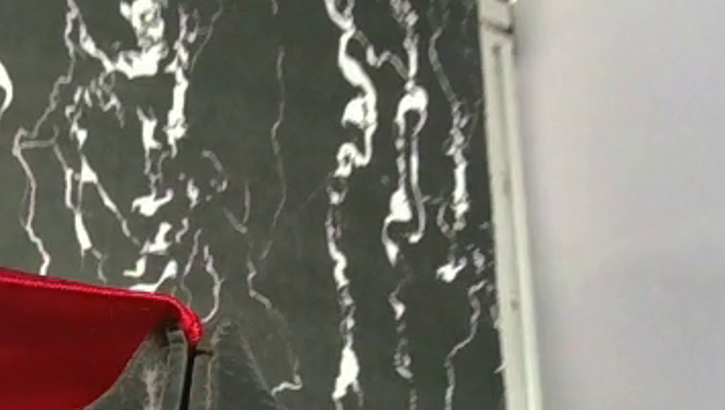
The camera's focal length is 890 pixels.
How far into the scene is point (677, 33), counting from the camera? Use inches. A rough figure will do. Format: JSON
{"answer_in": 23}
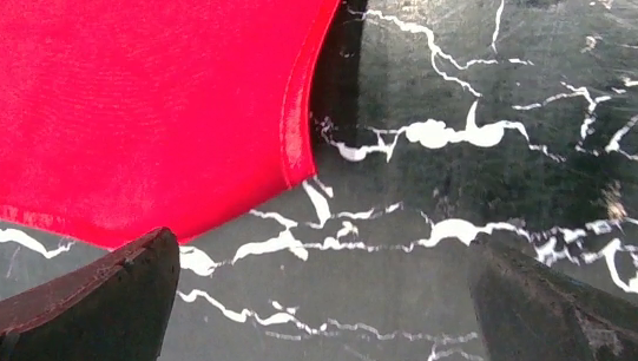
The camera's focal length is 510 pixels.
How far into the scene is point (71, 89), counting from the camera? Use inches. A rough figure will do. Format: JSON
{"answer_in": 8}
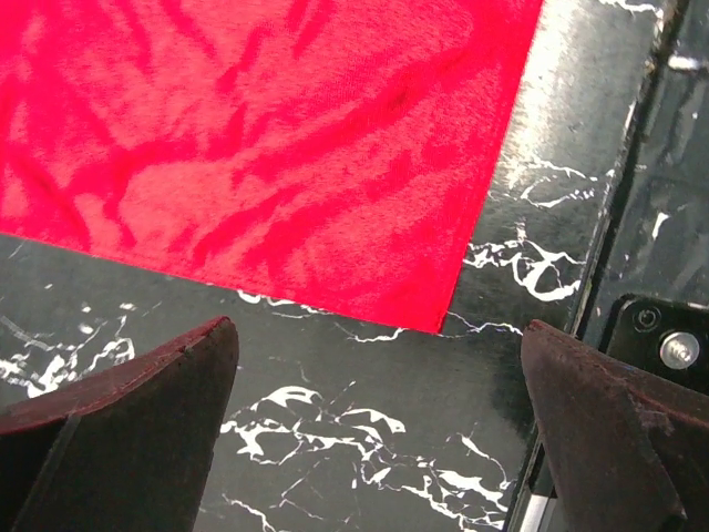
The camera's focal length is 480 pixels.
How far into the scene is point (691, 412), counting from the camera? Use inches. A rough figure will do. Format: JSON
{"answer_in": 3}
